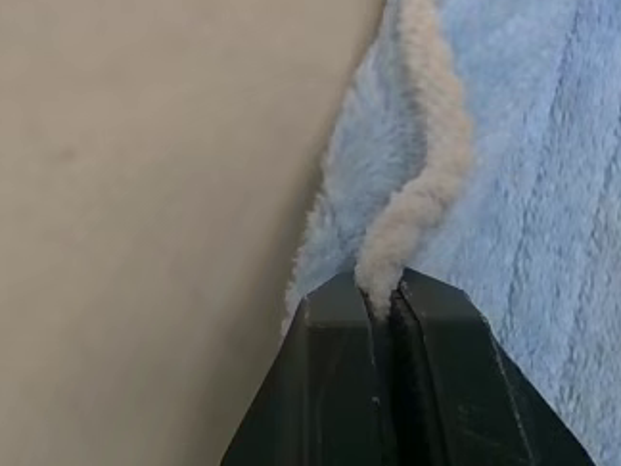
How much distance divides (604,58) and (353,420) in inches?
3.28

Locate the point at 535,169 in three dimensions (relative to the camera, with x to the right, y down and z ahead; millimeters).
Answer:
(34, -9, 113)

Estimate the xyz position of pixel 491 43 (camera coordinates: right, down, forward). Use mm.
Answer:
(28, -30, 118)

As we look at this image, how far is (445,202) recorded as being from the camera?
106 millimetres

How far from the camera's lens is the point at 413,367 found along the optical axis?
2.84 inches

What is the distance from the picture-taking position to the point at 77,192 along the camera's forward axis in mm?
163

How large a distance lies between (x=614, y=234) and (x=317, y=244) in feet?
0.141

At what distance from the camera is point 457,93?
0.113 meters

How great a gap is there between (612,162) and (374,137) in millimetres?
36

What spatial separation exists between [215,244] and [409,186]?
48mm

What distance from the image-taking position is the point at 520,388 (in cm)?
7.0

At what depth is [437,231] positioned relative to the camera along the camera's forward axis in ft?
0.338

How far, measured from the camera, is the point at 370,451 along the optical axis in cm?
6.3

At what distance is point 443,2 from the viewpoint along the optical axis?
117 millimetres

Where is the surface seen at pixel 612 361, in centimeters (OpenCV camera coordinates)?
(4.1, 1.7, 10.2)

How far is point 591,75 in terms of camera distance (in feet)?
0.392

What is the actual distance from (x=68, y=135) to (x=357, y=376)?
0.122m

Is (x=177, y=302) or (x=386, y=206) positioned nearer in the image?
(x=386, y=206)
